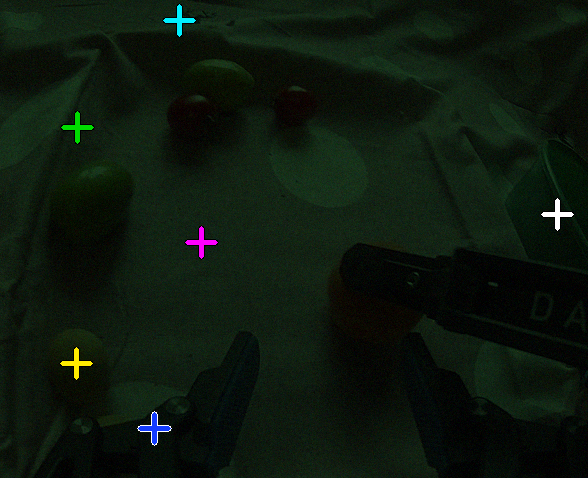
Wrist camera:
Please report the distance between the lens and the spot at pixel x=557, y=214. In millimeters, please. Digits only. 162
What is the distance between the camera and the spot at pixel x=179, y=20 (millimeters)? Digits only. 257
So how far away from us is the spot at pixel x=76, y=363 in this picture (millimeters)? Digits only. 97
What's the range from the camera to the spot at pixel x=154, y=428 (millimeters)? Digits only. 68
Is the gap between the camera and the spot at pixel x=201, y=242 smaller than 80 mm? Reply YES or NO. NO.
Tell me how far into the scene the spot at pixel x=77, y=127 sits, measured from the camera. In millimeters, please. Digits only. 147
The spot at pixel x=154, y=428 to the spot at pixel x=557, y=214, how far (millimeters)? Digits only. 223
